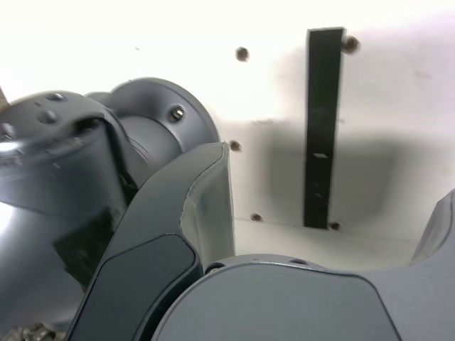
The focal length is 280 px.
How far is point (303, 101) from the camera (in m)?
0.181
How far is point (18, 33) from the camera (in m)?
0.222
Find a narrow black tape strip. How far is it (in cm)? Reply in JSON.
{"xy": [324, 42], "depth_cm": 16.1}
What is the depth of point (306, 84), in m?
0.175
